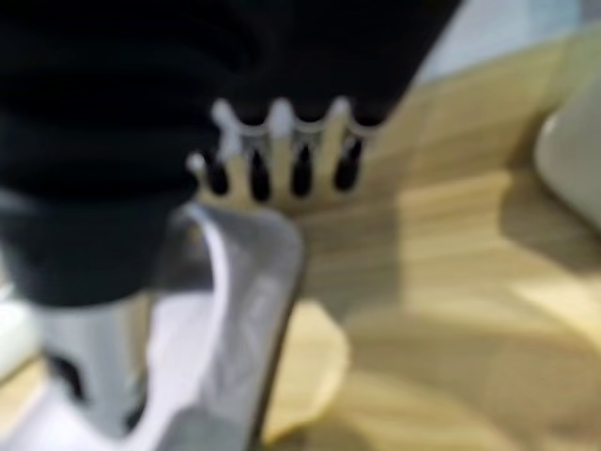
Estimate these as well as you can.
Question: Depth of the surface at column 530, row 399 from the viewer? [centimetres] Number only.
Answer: 13.7

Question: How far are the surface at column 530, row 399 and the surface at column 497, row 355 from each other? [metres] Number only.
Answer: 0.022

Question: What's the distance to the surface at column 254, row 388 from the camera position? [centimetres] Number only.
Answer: 15.3

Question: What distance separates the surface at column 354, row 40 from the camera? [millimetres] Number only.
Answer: 74

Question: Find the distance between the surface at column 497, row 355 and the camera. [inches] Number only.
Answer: 5.8

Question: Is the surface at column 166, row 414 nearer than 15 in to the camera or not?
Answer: yes

